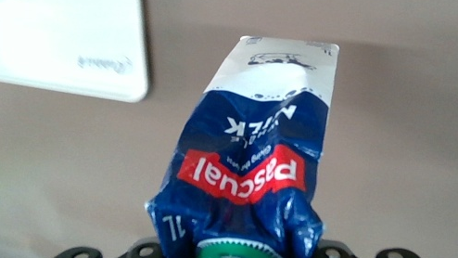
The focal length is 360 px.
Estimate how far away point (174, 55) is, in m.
0.471
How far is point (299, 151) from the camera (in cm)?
13.8
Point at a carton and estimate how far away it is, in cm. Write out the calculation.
Position in the image: (248, 167)
Opposite edges: (167, 171), (316, 184)
Span in pixels = sqrt((316 - 167)**2 + (184 - 171)**2) = 150 px
Physical span ~ 5.3 cm
Distance from the camera = focal length * physical span / span in pixels = 360 * 5.3 / 150 = 12.7 cm
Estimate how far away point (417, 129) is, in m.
0.426
